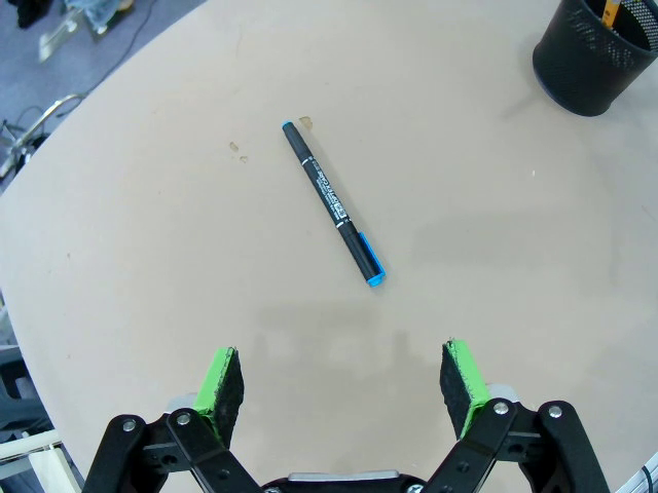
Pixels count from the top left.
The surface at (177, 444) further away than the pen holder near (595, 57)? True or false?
False.

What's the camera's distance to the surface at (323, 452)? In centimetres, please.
23.7 cm.

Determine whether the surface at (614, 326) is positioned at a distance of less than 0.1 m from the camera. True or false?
False.

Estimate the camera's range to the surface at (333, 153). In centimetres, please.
25.8 cm.

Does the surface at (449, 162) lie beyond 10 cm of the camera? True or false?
True.

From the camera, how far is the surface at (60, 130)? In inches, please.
12.0 in.

